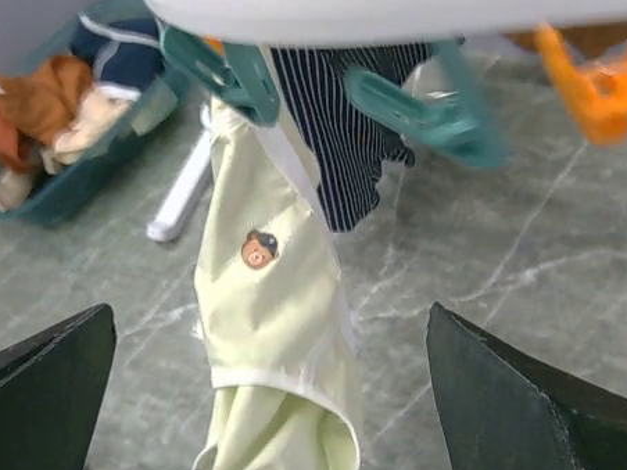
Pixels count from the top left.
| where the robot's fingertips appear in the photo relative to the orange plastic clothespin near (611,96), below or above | below |
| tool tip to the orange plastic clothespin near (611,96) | 0.12 m |
